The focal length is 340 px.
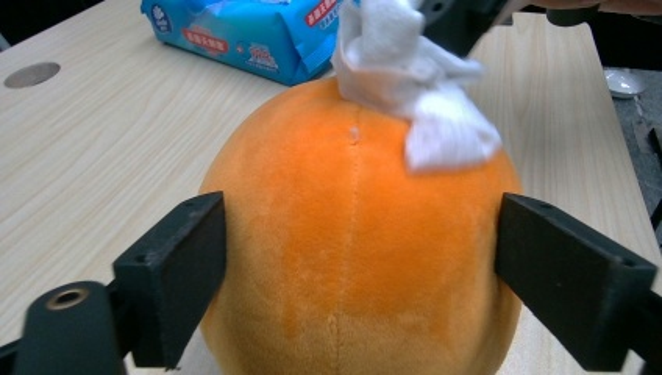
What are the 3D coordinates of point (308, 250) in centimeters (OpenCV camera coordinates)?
(-0.5, 1.4, 7.5)

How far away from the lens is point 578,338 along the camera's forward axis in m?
0.066

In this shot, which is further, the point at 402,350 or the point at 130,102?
the point at 130,102

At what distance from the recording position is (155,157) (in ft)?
0.803

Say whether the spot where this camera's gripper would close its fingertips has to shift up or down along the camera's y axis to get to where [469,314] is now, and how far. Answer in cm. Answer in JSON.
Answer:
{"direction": "down", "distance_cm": 2.2}

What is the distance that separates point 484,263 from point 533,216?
0.053ft

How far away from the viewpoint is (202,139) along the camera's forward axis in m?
0.254

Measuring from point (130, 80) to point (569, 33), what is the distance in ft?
1.408

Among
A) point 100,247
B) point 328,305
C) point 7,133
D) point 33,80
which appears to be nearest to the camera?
point 328,305

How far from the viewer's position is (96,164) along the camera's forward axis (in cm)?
24.3

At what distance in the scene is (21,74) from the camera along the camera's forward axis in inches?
13.38

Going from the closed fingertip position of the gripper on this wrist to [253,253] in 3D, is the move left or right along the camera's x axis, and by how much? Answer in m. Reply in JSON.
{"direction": "left", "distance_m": 0.028}

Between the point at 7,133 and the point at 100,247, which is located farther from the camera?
the point at 7,133

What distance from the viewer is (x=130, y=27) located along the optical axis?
40.1 cm

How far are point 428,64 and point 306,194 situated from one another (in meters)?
0.047

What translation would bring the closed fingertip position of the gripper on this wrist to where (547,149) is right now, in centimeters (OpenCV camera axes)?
(13.7, -3.4, 11.5)

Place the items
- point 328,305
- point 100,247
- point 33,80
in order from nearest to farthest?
point 328,305, point 100,247, point 33,80

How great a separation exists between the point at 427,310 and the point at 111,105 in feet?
1.044

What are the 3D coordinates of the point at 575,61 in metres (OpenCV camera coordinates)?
(0.217, -0.112, 0.299)

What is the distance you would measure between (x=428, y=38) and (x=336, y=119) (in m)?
0.035

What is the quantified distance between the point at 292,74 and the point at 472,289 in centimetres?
24.4

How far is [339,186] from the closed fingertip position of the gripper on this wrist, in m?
0.039

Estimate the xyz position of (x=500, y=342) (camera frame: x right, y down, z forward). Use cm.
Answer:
(4.5, 4.1, 9.0)

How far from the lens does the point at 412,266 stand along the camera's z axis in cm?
7.5

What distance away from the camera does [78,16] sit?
0.436m

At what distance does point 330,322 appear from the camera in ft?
0.239
